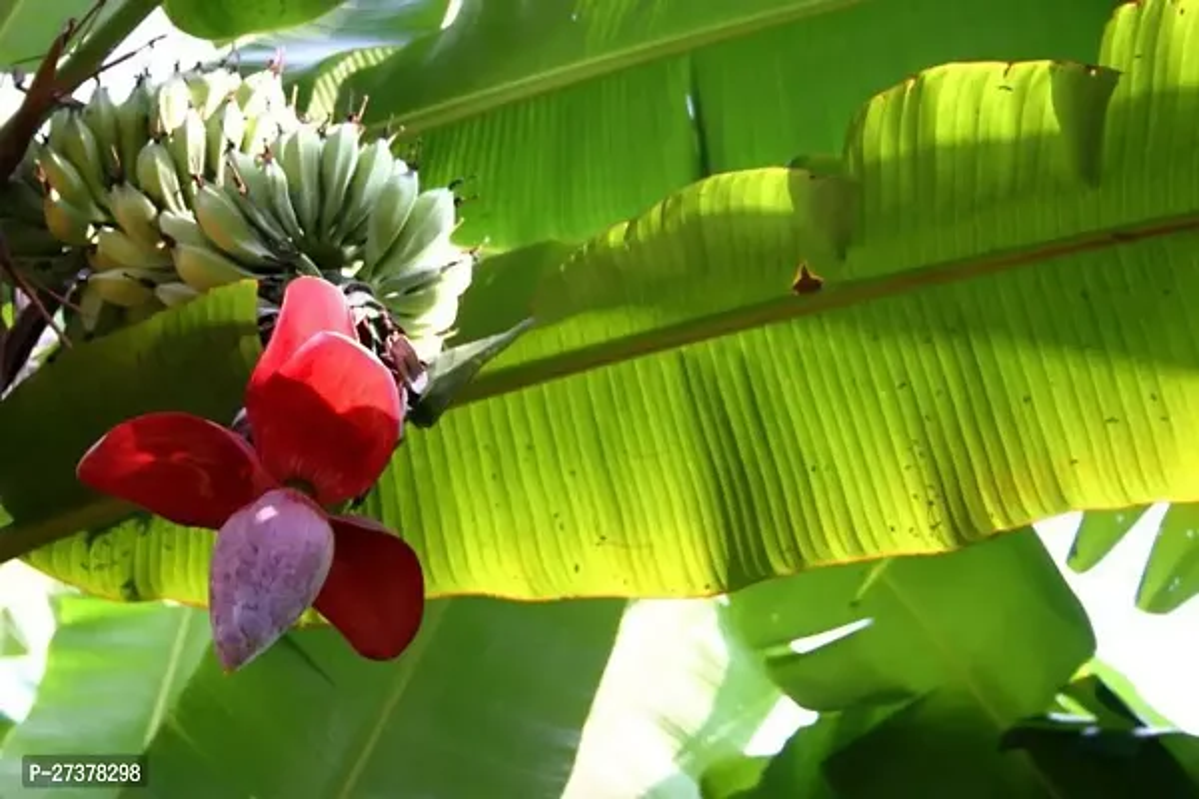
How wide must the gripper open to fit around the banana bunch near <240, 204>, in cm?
21.1 cm
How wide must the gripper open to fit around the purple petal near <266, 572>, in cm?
7.9 cm
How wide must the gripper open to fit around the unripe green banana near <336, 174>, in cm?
3.1 cm
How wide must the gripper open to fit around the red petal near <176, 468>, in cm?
7.9 cm
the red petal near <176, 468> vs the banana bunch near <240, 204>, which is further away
The banana bunch
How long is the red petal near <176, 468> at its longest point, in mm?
139 mm
